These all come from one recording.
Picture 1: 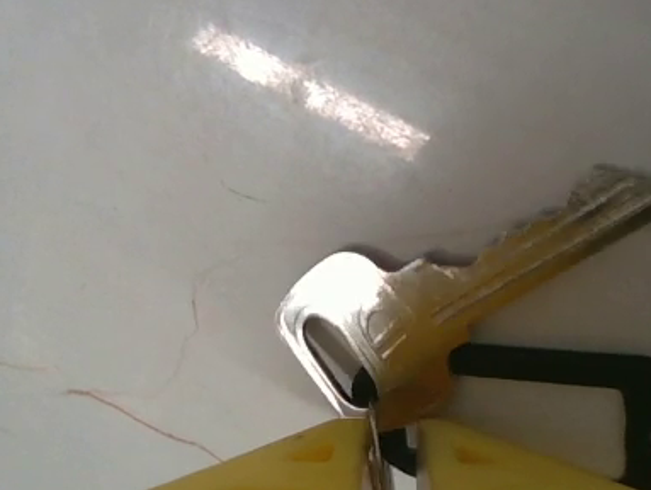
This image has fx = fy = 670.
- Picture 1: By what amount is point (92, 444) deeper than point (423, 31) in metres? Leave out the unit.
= 0.061
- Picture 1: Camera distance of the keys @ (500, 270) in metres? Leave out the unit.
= 0.078
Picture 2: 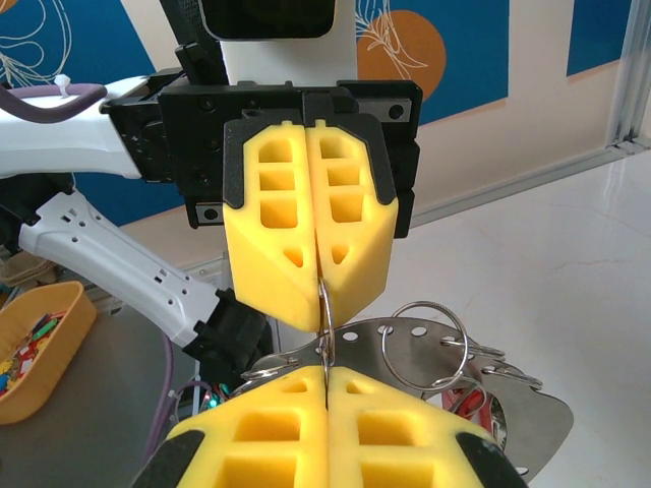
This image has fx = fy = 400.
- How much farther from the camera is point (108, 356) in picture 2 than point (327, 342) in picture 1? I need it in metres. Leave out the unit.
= 0.545
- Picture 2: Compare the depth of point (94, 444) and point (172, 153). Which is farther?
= point (94, 444)
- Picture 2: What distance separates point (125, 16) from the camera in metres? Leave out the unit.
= 0.529
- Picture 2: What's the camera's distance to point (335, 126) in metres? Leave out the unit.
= 0.132
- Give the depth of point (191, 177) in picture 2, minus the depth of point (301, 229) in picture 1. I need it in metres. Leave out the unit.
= 0.071
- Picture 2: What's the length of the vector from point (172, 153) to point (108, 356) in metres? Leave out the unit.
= 0.608
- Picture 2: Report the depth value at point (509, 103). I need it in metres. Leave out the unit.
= 0.704
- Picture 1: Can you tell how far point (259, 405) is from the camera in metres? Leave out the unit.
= 0.108
